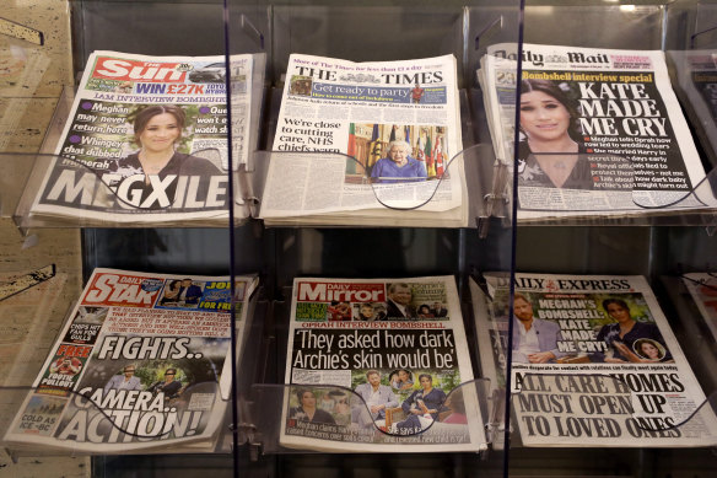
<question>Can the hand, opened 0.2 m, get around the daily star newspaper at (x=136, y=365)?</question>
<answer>No</answer>
